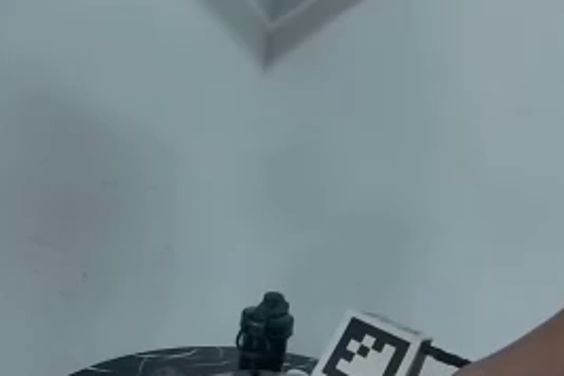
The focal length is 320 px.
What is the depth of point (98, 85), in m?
0.517
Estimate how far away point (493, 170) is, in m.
0.801
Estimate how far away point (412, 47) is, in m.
0.910
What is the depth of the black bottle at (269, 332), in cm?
50.6
